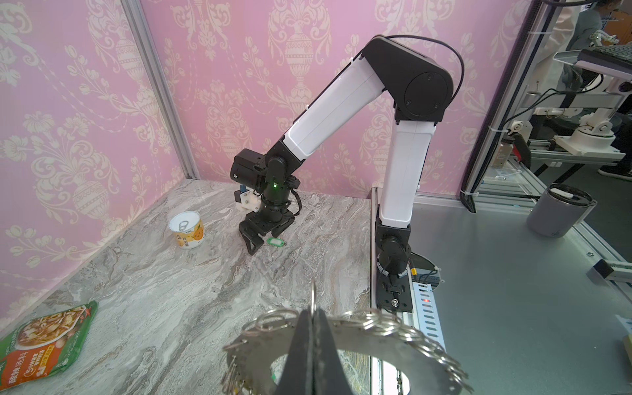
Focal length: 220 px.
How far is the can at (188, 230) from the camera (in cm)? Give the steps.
Actual size ≈ 9.2 cm
Opposite edges: (180, 213), (196, 245)
Size in pixels = √((196 - 180)² + (245 - 213)²) = 36 px
Depth = focal length × actual size / size in pixels = 220 × 9.2 / 36 = 56.2 cm
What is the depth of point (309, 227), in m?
0.642
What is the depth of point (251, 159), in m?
0.446
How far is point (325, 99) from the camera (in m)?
0.338
